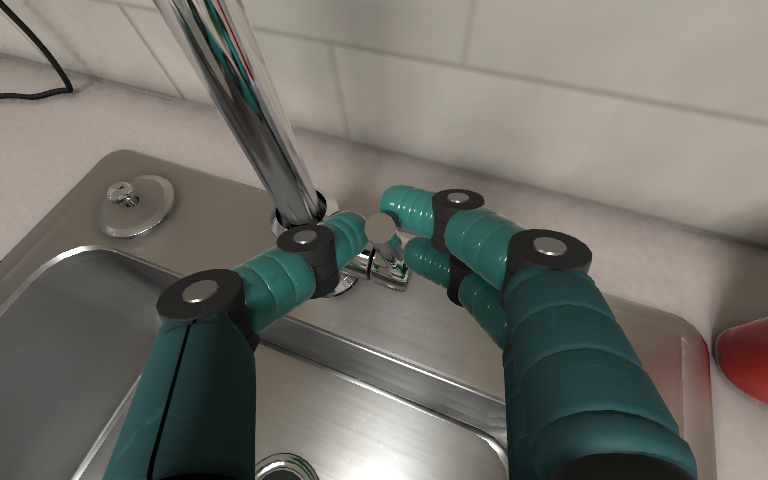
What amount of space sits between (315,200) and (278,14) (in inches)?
6.14

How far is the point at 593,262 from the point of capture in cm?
25.6

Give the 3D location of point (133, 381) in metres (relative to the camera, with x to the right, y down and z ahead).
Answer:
(-0.296, 0.167, 0.388)

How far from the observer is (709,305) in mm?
236

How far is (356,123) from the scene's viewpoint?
11.89 inches

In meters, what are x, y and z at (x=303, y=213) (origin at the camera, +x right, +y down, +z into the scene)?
(-0.043, -0.014, 0.177)

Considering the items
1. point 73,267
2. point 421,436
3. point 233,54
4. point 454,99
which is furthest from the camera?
point 421,436

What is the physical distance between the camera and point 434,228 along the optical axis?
10.4 cm

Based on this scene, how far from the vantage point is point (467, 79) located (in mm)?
226

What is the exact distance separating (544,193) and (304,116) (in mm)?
234

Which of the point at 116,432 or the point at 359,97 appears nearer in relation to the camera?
the point at 359,97

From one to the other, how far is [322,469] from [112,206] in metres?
0.33

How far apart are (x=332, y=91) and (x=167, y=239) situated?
0.19 meters

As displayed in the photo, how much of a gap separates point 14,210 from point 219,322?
1.287ft

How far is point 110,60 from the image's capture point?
0.36 meters

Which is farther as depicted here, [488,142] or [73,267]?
[73,267]

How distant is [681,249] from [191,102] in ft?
1.61

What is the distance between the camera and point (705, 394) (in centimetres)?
20.7

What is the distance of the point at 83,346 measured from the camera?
32.5 cm

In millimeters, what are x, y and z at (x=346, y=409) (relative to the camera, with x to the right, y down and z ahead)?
(-42, 190, 368)

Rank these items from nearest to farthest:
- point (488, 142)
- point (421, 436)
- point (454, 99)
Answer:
point (454, 99) < point (488, 142) < point (421, 436)

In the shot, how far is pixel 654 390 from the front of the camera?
4.6cm

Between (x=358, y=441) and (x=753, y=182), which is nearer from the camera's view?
(x=753, y=182)
